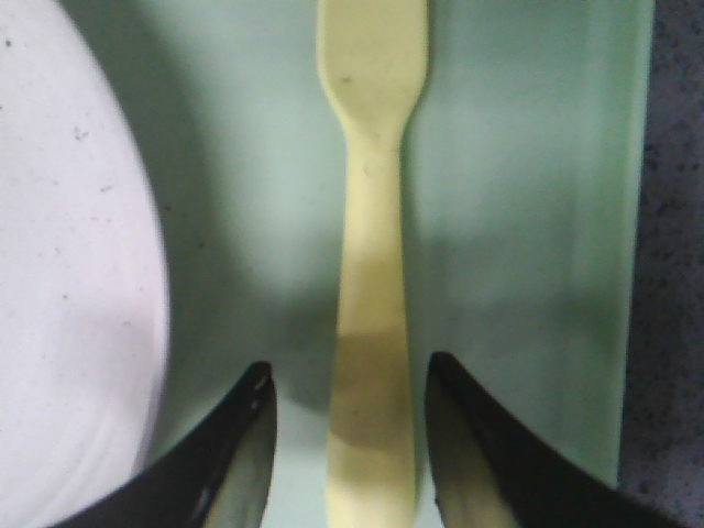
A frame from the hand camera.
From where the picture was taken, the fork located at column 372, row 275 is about 4.9 inches away.
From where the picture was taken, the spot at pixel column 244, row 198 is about 5.2 inches away.
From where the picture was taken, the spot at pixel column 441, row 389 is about 4.0 inches away.
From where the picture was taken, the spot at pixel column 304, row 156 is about 5.2 inches away.
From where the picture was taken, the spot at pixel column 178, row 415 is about 5.5 inches away.
